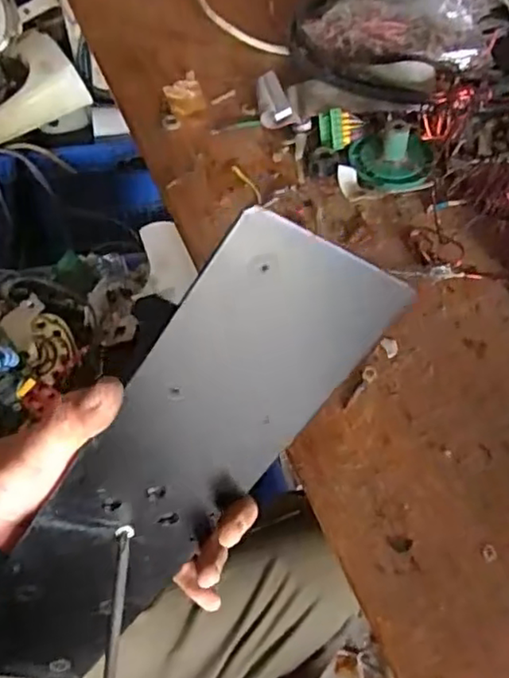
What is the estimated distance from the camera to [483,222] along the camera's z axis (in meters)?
0.45

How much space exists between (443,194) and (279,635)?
35.8 centimetres

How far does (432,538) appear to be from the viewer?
34.9 cm

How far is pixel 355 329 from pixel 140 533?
14.9 centimetres

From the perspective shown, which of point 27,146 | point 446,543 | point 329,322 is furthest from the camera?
point 27,146

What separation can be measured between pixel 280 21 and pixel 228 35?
6.6 cm

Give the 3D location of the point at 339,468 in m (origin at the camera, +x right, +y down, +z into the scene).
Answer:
(0.049, 0.074, 0.360)

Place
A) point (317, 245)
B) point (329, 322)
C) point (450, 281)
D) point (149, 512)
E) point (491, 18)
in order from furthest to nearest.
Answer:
point (491, 18)
point (450, 281)
point (149, 512)
point (329, 322)
point (317, 245)

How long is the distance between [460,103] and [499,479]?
10.21 inches

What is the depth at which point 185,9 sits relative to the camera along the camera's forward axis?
645 millimetres

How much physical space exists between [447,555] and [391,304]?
171mm

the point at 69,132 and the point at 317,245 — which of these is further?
the point at 69,132

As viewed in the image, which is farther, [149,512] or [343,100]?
[343,100]

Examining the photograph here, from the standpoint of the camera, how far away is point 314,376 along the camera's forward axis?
0.27m

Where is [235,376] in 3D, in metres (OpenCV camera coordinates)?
(-0.007, 0.015, 0.259)

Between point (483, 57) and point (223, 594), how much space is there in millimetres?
481

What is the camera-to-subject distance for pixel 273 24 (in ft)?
2.13

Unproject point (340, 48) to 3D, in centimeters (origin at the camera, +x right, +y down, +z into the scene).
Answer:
(7.7, -25.7, 54.4)

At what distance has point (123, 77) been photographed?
59.4 centimetres

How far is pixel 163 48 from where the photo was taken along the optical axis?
2.008 ft

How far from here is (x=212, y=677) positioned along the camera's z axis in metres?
0.46

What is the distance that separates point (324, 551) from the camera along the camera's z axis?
0.53 meters

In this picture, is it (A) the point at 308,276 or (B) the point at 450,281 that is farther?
(B) the point at 450,281
